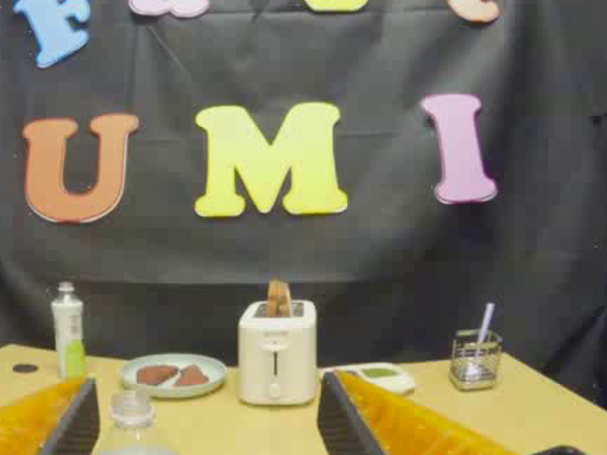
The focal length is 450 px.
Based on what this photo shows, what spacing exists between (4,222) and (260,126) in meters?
0.681

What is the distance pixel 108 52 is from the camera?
1.015 metres

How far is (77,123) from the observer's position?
3.234 ft

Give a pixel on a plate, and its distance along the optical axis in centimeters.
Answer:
(173, 374), 76.9 centimeters

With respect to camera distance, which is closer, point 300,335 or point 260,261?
point 300,335

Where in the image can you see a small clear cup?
(473, 363)

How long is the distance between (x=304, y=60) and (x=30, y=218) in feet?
2.666

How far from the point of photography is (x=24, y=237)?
0.937 m

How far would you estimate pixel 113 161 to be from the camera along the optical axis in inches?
38.65

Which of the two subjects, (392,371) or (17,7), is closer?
(392,371)

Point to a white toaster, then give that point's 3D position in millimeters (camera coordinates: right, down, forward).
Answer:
(275,352), at (-36, 221, 671)

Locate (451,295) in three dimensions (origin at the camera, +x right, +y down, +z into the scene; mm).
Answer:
(345, 177, 985)

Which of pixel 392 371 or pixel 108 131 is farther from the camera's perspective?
pixel 108 131

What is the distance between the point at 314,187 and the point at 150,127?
422mm

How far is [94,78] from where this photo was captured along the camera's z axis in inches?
39.58

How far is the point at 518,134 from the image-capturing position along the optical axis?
101.6cm

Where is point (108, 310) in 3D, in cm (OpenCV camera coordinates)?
(-43.2, 22.2, 93.3)

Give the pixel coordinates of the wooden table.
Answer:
(553, 418)

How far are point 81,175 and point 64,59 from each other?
0.395 metres

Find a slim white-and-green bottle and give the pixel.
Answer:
[66,332]

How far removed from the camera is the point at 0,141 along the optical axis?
0.938 meters

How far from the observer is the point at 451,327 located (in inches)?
38.58
